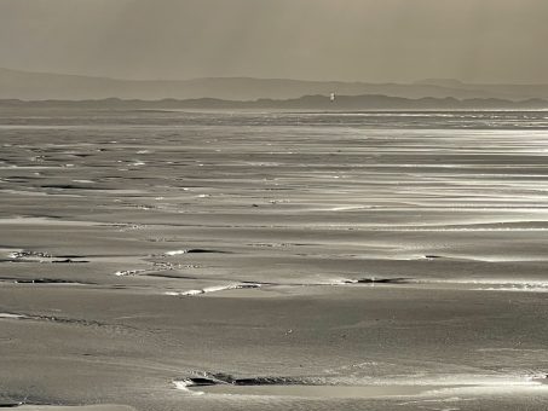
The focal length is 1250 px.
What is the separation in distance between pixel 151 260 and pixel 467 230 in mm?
5080

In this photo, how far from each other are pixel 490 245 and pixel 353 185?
10.0 meters

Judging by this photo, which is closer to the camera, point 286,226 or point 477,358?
point 477,358

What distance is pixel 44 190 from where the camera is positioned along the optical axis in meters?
22.4

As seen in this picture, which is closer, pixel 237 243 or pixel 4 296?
pixel 4 296

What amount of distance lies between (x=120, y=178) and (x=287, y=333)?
1730 cm

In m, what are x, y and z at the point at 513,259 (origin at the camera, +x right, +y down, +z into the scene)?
(2.53, 0.57, 13.39)

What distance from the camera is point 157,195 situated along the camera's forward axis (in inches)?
848

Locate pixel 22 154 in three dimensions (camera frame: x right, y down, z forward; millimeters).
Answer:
(-7190, -1466, 35642)

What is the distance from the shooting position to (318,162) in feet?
109

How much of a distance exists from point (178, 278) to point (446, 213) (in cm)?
797

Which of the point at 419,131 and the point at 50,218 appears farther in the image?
the point at 419,131

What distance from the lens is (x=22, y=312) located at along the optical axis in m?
9.75

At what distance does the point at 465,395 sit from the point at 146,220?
1045cm

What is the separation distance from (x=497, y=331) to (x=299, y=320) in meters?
1.48

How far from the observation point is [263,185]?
2422cm

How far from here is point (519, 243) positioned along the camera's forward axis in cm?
1488

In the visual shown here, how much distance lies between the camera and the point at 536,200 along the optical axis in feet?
70.3

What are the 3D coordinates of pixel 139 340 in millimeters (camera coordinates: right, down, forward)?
(-928, 930, 8690)

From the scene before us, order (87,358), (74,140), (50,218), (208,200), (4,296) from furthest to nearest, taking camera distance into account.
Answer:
(74,140)
(208,200)
(50,218)
(4,296)
(87,358)

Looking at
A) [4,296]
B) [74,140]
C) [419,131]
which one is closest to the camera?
[4,296]

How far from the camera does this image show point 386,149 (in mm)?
41348

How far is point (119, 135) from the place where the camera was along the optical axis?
2080 inches
